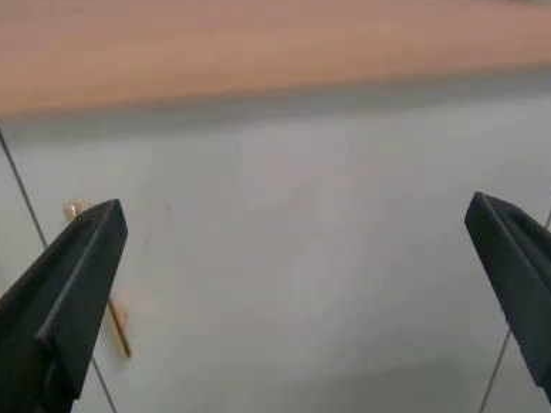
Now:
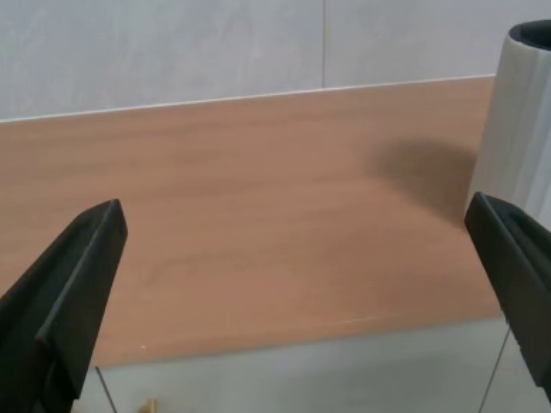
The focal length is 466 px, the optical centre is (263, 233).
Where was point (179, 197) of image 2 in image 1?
[143, 5]
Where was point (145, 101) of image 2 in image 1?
out of view
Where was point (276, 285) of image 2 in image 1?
[261, 36]
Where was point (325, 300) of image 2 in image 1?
[330, 40]
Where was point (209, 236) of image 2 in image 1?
[176, 19]
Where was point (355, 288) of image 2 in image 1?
[371, 32]
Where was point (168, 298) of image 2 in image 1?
[110, 49]
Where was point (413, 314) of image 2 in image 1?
[456, 44]
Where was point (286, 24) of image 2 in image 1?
out of view
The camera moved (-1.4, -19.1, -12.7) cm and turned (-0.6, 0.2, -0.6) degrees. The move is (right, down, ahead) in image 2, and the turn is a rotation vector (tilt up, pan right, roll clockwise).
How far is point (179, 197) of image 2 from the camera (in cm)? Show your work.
Match in image 1: (143, 5)
Lens distortion: small
Corrected for the turn = (143, 5) rotated by (0.6, -0.2, 0.6) degrees = (143, -3)
Parallax in y = -3 - 197 = -200 px
Pixels from centre = -3 - 233 = -236 px
Depth = (focal length × move down - pixels from centre × move ahead) / parallax = (466 × (-19.1) - (-236) × (-12.7)) / (-200) = (-8900.6 - 2997.2) / (-200) = -11897.8 / (-200) = 59.5 cm
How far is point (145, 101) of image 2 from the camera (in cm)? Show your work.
Match in image 1: out of view, so can't triangulate
Depth ≈ 86.9 cm
